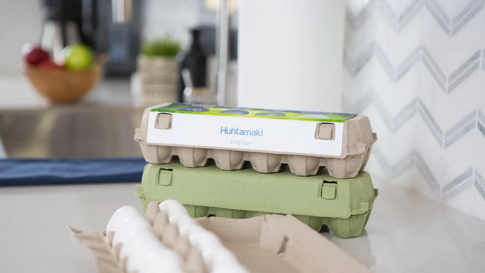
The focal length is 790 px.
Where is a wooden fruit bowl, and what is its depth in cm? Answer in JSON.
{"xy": [64, 82], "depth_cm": 208.7}
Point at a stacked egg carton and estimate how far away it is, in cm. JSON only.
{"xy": [268, 161], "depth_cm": 96.7}
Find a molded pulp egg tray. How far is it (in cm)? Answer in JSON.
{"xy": [256, 138], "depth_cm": 95.3}
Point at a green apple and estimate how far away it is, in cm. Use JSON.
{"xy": [77, 57], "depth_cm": 210.3}
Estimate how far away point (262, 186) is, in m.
0.97
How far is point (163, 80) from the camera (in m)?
2.26
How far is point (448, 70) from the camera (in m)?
1.11
